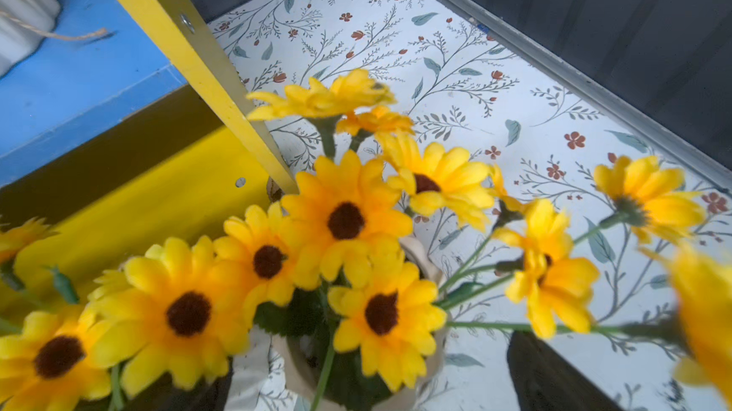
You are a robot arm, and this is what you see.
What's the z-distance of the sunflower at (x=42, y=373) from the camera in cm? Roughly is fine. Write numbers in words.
Ten centimetres
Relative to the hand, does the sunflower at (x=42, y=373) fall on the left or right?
Left
